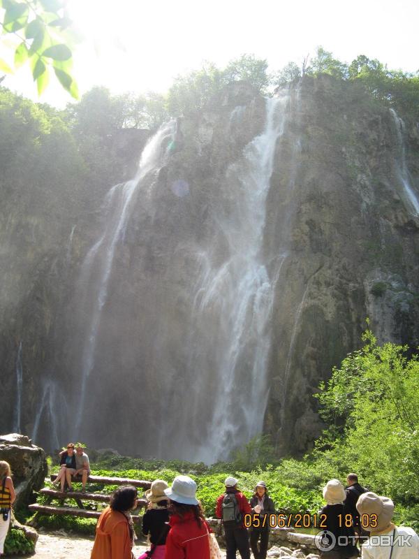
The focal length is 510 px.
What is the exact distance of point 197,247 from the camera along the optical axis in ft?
102

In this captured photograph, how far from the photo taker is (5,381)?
27.5m

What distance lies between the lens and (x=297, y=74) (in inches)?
2030

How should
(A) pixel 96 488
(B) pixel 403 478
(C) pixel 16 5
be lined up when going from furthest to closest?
1. (A) pixel 96 488
2. (B) pixel 403 478
3. (C) pixel 16 5

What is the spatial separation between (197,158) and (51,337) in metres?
15.3

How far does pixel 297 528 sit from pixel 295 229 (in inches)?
829

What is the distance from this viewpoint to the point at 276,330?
87.7ft

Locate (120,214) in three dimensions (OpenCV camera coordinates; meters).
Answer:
(-5.87, -4.31, 33.72)

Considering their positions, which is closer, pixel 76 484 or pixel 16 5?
pixel 16 5

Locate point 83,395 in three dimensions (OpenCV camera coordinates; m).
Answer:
(-7.12, 6.57, 28.89)

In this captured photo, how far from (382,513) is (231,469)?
16.5 meters

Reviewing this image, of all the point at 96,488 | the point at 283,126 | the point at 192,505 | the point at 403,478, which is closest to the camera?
the point at 192,505

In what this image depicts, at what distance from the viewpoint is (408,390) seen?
13516mm

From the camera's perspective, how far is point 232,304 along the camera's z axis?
92.8 ft

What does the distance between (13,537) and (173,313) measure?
2081 centimetres

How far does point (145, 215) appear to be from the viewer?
32906 mm

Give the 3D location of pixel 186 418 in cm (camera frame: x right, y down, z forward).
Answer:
(-124, 737, 2720)

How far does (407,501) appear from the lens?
1080 centimetres

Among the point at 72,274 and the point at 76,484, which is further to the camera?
the point at 72,274

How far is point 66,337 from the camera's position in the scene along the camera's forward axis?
30359 millimetres

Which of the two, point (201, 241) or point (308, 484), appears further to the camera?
point (201, 241)

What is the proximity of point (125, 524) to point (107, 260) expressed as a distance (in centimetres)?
2795

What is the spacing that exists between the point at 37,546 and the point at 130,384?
19.9 metres
